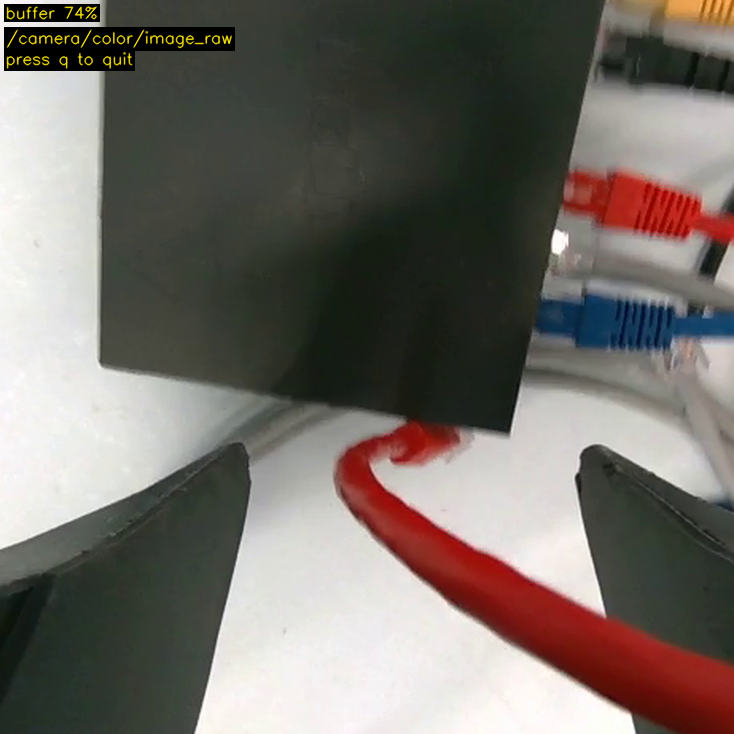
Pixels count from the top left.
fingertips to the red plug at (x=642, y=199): 82 mm
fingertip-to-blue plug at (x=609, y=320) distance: 58 mm
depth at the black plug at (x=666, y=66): 149 mm
